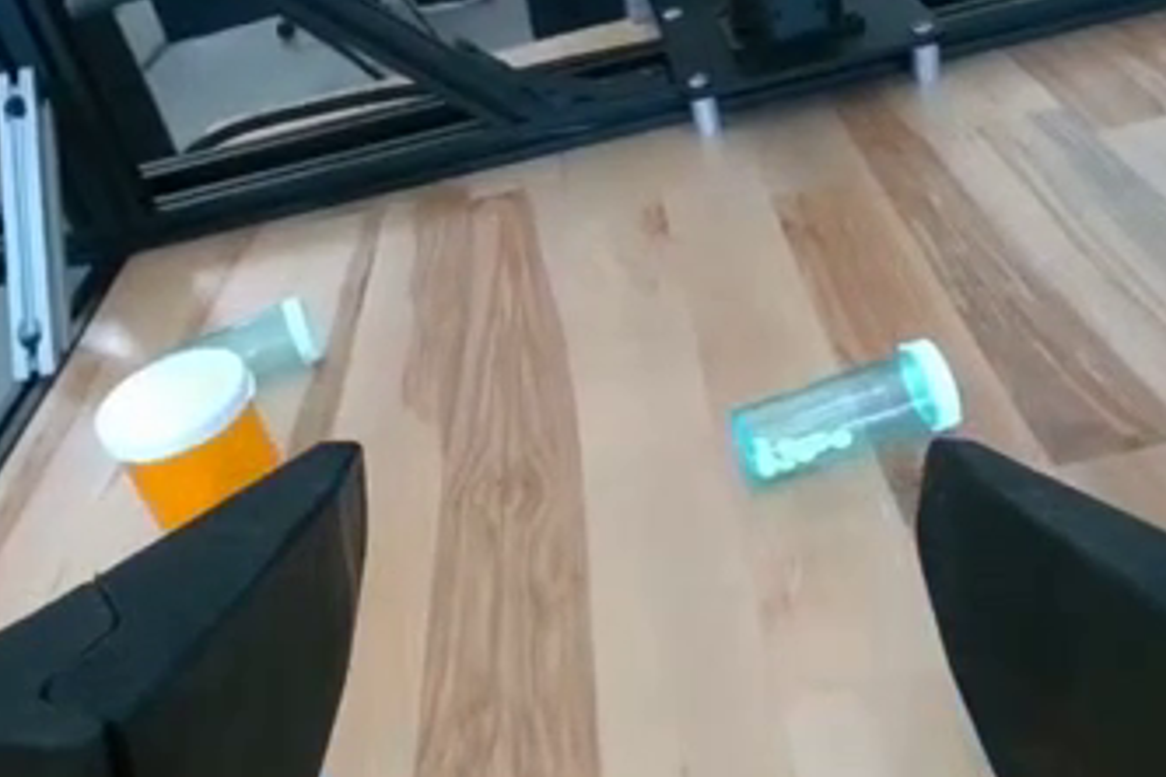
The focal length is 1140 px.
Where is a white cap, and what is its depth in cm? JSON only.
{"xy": [166, 411], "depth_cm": 32.3}
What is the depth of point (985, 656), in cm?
9.3
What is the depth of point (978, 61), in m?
0.541
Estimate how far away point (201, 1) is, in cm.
88.1
